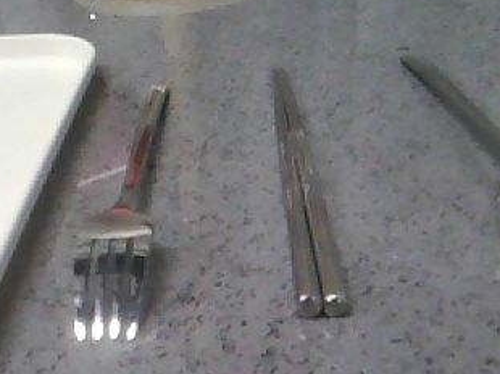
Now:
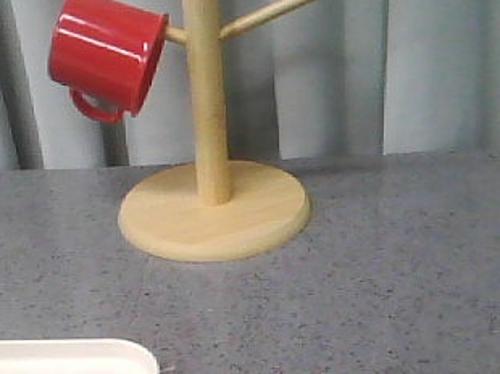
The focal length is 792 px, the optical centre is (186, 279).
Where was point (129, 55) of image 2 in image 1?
out of view
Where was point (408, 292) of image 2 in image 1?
[388, 5]
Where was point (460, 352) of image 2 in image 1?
[446, 40]
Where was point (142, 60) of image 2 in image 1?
out of view
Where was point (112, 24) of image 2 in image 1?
out of view
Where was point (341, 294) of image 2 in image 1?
[311, 11]
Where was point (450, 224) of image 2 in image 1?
out of view
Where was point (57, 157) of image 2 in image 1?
out of view
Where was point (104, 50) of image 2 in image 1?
out of view
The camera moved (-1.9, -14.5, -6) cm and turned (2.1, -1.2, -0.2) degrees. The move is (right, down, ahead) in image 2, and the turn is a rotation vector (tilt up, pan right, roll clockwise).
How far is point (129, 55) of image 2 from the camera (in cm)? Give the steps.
Match in image 1: out of view, so can't triangulate
Depth by eye ≈ 52.6 cm
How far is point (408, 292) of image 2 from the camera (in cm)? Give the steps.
Match in image 1: (388, 5)
Lens distortion: small
Without the rotation = (388, 5) rotated by (-2.1, 1.2, 0.2) degrees = (404, 36)
Shift in y = 36 - 292 = -256 px
Pixels from centre = 36 - 279 = -243 px
Depth = (focal length · move down - pixels from centre · move ahead) / shift = (792 · (-14.5) - (-243) · (-6)) / (-256) = (-11484 - 1458) / (-256) = -12942 / (-256) = 50.6 cm
